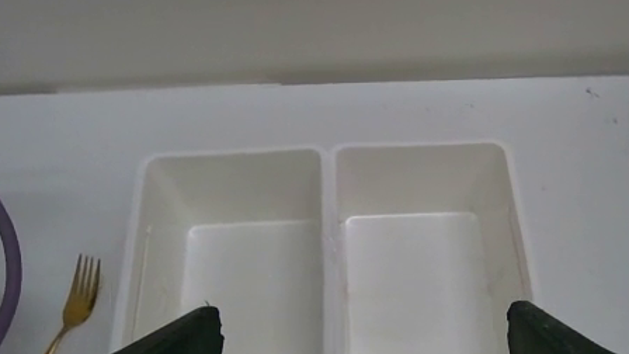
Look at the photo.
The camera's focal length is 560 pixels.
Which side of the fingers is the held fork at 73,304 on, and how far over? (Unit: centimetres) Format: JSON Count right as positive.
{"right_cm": -24.8}
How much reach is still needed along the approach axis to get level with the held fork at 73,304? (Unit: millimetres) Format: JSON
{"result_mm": 173}
